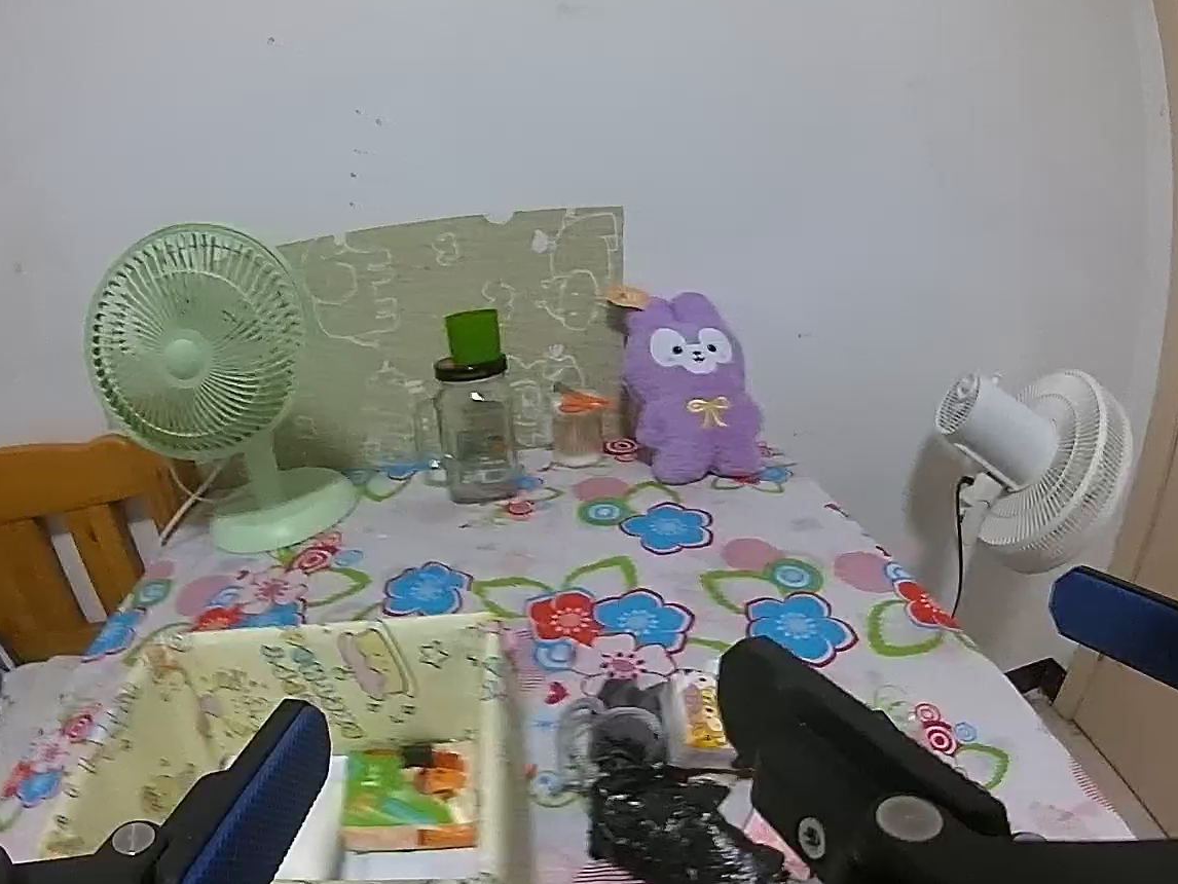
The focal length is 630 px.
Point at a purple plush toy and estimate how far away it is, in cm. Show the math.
Location: (696, 392)
Edge pixels: (621, 394), (747, 378)
Size in pixels = sqrt((747 - 621)**2 + (394 - 378)**2) = 127 px
Physical size ~ 13.8 cm
Distance from the camera = focal length * physical size / size in pixels = 630 * 13.8 / 127 = 68.5 cm
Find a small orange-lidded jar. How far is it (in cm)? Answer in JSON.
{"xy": [578, 428], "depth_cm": 67.6}
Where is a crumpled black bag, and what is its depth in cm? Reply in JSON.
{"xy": [675, 849], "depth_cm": 25.2}
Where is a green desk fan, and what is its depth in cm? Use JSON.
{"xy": [203, 366], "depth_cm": 44.3}
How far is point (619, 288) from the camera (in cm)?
68.2
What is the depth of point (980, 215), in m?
0.682
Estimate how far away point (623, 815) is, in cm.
27.0
